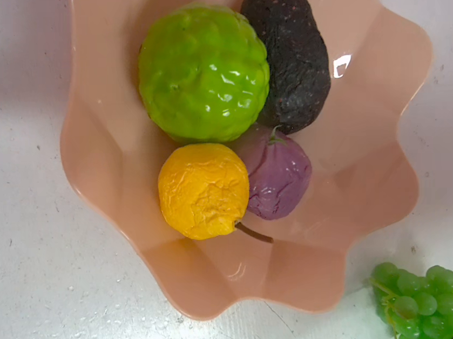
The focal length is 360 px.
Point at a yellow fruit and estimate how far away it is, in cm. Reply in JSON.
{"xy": [202, 178], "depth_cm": 19.5}
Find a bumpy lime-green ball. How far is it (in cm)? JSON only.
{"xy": [202, 52], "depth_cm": 18.5}
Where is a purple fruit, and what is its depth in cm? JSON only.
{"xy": [275, 158], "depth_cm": 22.1}
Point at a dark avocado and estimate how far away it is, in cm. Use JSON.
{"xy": [275, 7], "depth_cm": 22.0}
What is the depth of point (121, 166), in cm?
21.4
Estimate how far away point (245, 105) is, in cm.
19.9
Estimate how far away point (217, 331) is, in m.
0.286
